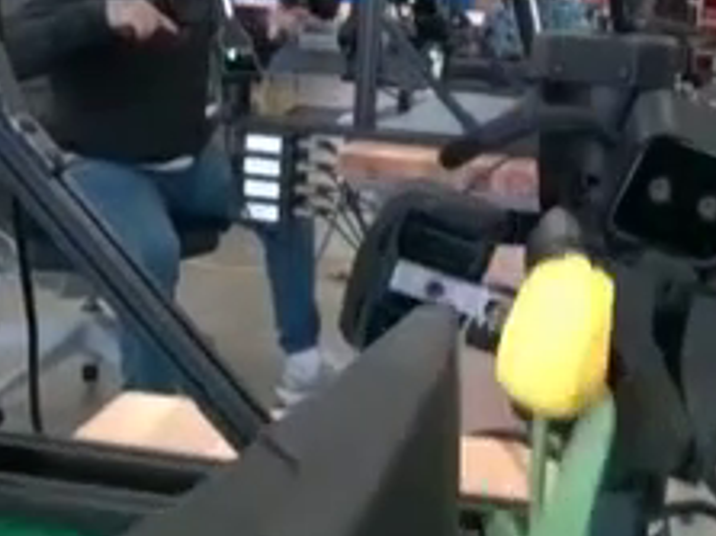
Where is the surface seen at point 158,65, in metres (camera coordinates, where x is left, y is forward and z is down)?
(0.393, 2.129, -0.410)

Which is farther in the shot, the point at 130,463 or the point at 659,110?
the point at 130,463

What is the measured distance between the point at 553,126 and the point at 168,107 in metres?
1.837

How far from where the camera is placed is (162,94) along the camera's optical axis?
2.147 meters

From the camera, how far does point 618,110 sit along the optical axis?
0.388 m

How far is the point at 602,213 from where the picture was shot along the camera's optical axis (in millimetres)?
361

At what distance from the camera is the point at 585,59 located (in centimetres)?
40.1

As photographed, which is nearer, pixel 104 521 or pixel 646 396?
pixel 646 396

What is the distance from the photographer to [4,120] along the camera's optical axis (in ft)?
1.851

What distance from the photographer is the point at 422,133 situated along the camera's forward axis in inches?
81.15

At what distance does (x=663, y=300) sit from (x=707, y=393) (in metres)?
0.041

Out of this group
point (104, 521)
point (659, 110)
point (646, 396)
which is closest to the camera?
point (646, 396)

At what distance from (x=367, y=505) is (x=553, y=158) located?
0.357m

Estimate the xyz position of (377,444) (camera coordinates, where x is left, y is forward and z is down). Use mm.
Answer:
(-2, 75, 12)

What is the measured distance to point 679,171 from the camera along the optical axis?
34.4 cm

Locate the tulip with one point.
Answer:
(553, 341)

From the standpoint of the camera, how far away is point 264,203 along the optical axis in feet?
6.924
